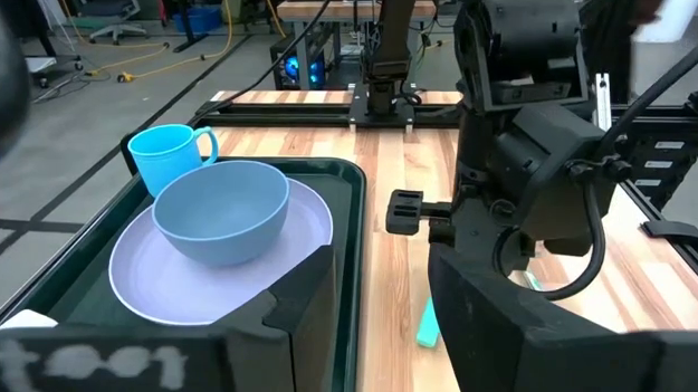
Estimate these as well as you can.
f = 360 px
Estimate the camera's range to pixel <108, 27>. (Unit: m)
roughly 4.15 m
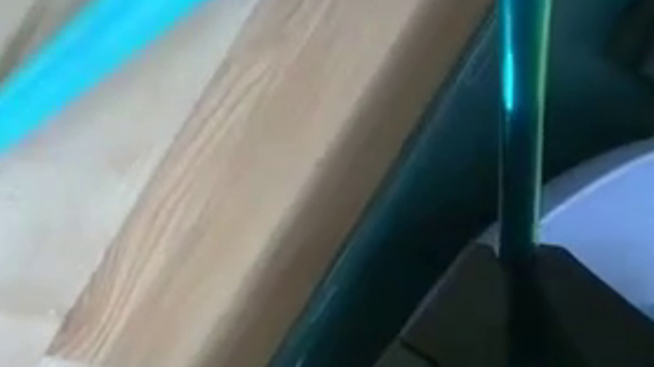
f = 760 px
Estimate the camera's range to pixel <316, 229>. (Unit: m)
roughly 0.25 m
